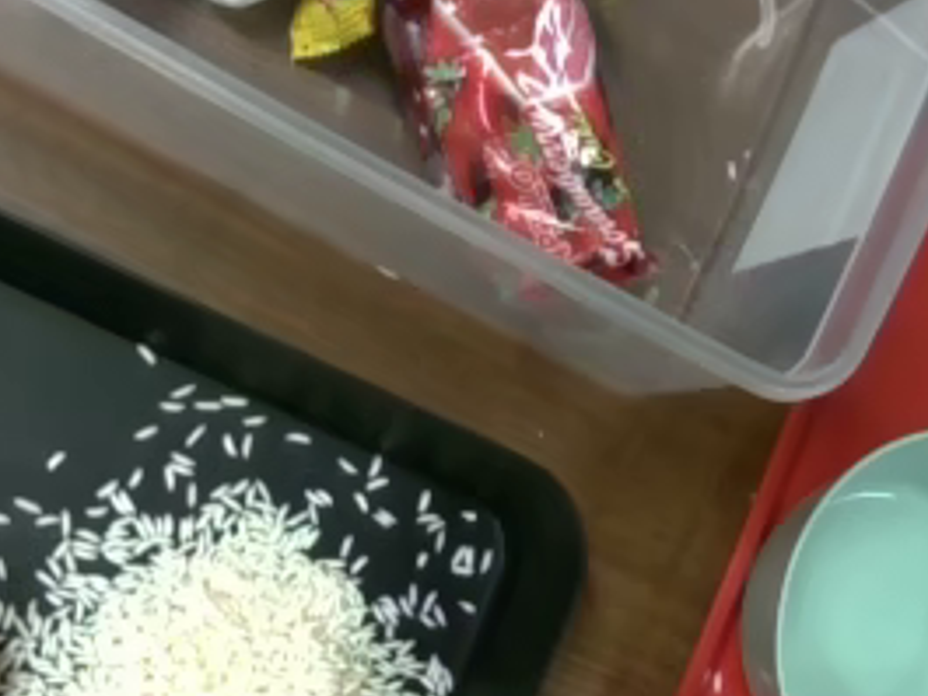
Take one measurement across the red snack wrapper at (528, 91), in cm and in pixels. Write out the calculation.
Physical span ≈ 5.1 cm
Opposite edges: (414, 120), (597, 74)
Span in the image = √((597 - 414)² + (120 - 74)²) = 189 px
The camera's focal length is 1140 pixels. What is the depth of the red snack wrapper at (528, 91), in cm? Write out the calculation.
Distance = focal length · physical span / span in the image = 1140 · 5.1 / 189 = 30.8 cm
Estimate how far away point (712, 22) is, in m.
0.358
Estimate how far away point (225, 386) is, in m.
0.307
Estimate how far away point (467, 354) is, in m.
0.330
